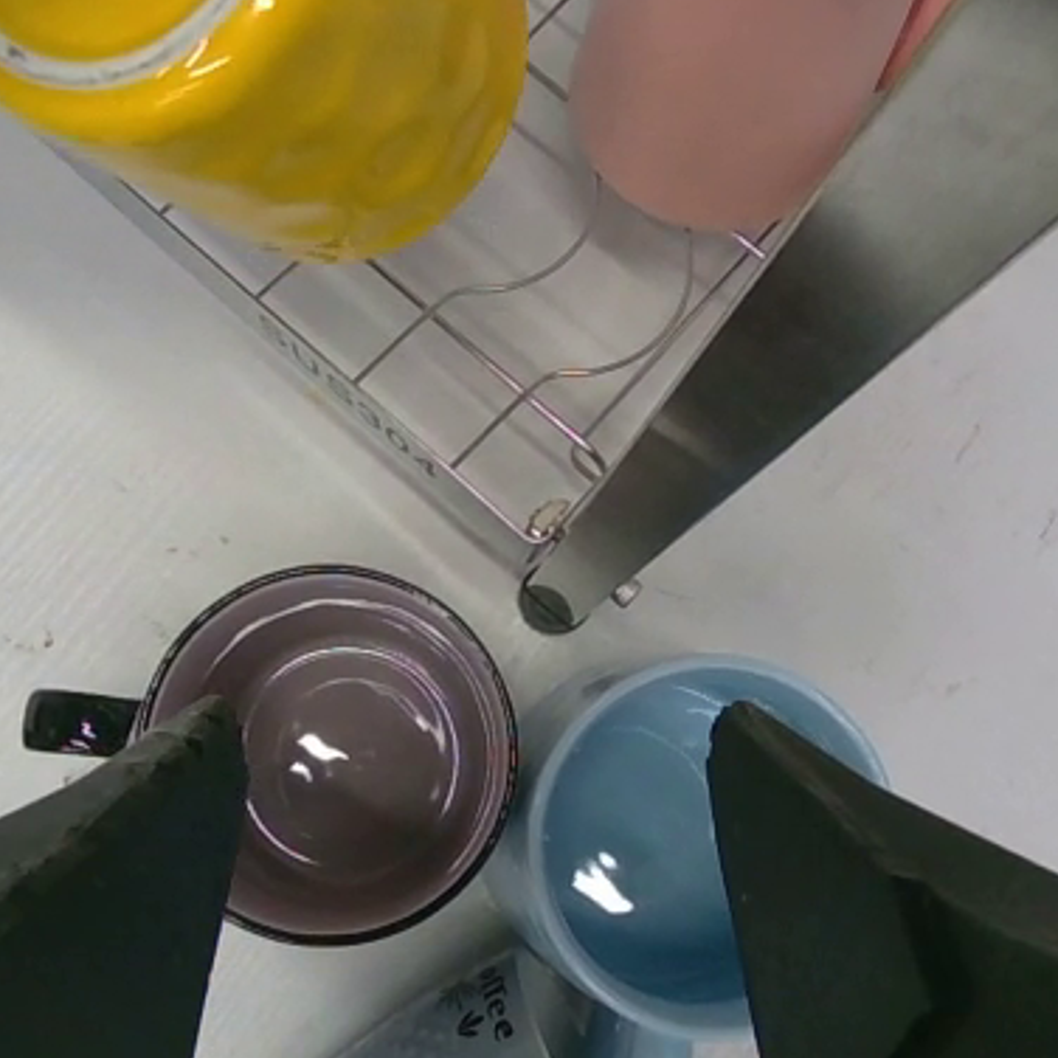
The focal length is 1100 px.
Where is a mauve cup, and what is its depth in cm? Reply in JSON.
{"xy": [367, 696], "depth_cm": 32.5}
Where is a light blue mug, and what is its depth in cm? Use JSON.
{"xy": [606, 868], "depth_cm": 28.3}
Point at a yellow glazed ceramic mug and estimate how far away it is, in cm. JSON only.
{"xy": [299, 77], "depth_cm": 17.4}
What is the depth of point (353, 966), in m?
0.33
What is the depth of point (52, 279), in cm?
36.1
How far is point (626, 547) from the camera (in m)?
0.25
